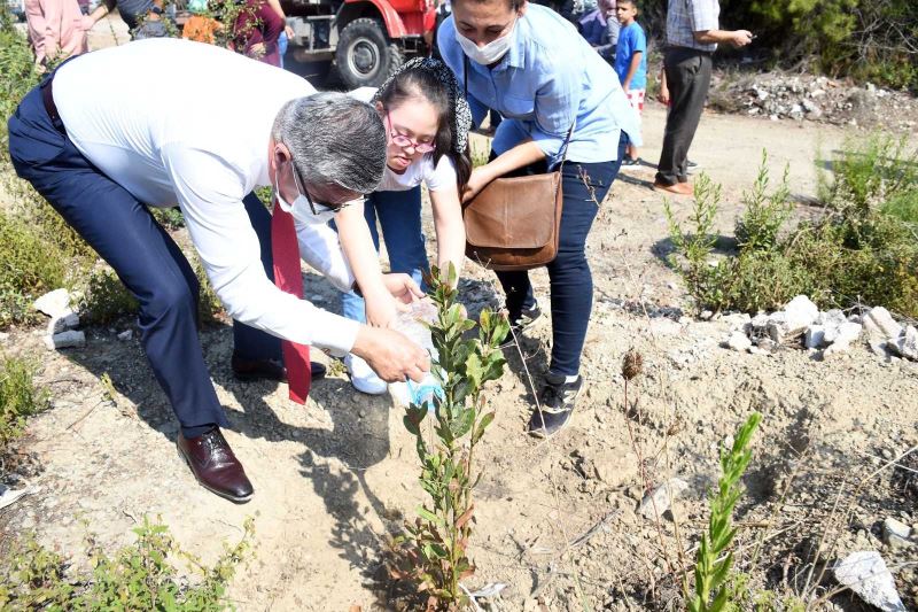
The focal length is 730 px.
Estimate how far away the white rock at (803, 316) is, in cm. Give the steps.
Edges: (801, 294), (801, 332)
Actual size ≈ 17.3 cm
Size in pixels = 332 − 294 = 38 px
Distance = focal length × actual size / size in pixels = 730 × 17.3 / 38 = 332.3 cm
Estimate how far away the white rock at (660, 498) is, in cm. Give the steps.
Edges: (642, 516), (681, 478)
Actual size ≈ 20.2 cm
Size in pixels = √((681 − 642)² + (516 − 478)²) = 54 px
Distance = focal length × actual size / size in pixels = 730 × 20.2 / 54 = 273.1 cm
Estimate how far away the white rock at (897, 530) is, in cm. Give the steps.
Edges: (882, 529), (911, 529)
Actual size ≈ 8.9 cm
Size in pixels = 911 − 882 = 29 px
Distance = focal length × actual size / size in pixels = 730 × 8.9 / 29 = 224.0 cm
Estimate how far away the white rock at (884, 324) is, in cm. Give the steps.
Edges: (863, 326), (902, 326)
Actual size ≈ 17.0 cm
Size in pixels = 902 − 863 = 39 px
Distance = focal length × actual size / size in pixels = 730 × 17.0 / 39 = 318.2 cm
